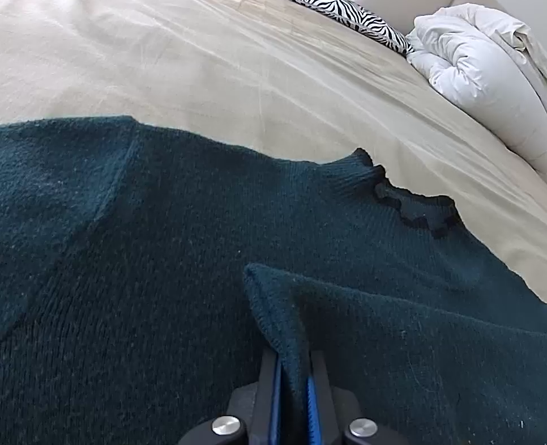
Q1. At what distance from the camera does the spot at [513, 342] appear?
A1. 0.198 meters

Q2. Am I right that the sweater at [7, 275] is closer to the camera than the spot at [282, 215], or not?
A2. yep

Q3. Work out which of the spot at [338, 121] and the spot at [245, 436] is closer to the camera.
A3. the spot at [245, 436]

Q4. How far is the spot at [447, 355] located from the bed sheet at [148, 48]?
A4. 0.345 meters

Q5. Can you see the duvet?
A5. yep

